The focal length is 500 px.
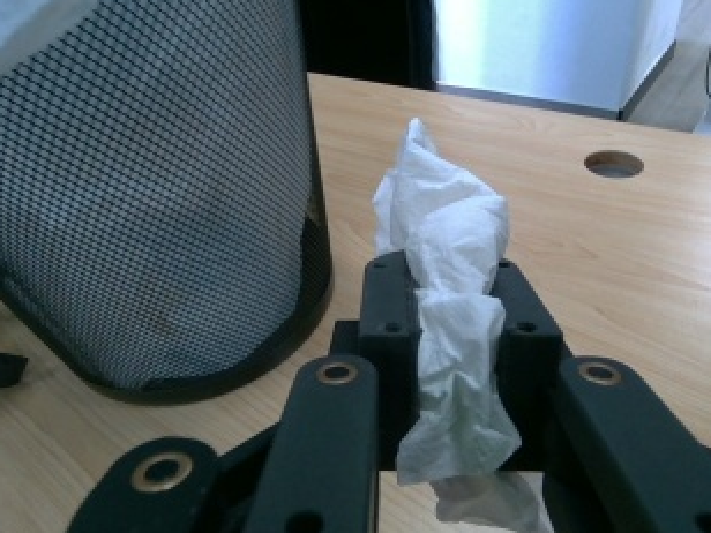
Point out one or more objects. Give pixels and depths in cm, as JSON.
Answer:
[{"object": "crumpled white tissue", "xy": [448, 289], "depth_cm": 8.9}]

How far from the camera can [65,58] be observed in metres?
0.17

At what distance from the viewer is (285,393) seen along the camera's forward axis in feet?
0.96

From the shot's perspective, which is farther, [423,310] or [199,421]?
[199,421]

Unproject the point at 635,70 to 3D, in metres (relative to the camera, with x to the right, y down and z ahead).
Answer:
(0.956, -0.670, 1.631)

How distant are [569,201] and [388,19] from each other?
135.3 cm

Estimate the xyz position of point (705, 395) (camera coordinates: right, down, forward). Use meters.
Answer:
(0.182, 0.067, 0.246)

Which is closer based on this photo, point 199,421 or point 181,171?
point 181,171

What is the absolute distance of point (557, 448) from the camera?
2.91 inches

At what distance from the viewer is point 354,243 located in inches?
15.60

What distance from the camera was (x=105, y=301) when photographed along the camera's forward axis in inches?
9.74

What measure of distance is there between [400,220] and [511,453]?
0.06 meters

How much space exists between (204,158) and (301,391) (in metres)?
0.17

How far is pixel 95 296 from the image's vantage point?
245 millimetres

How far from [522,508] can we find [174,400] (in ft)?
0.83

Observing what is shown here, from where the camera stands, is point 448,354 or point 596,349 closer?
point 448,354

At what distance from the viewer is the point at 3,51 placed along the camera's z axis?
0.496ft

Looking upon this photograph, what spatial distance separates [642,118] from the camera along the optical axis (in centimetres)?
169.2
